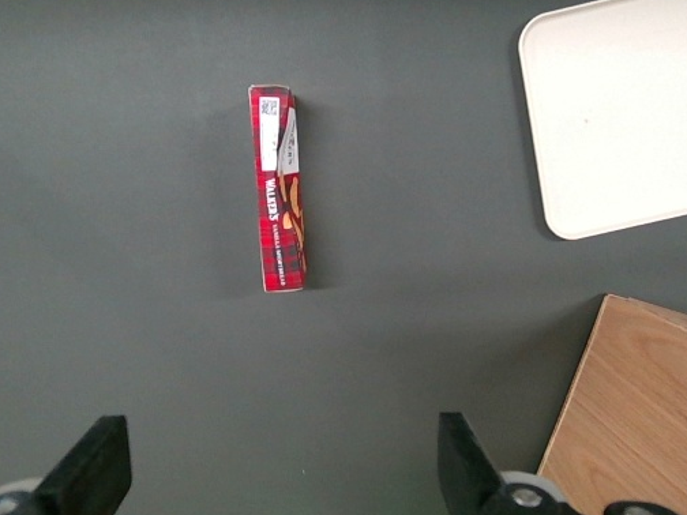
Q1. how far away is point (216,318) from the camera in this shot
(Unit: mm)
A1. Around 666 millimeters

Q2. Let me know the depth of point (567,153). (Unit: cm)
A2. Around 63.8 centimeters

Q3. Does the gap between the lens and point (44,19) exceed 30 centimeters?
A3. Yes

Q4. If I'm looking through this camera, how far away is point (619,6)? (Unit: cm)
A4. Around 60.8 centimeters

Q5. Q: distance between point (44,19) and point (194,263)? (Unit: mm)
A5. Around 331 millimeters

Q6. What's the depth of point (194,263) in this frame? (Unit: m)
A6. Around 0.651 meters

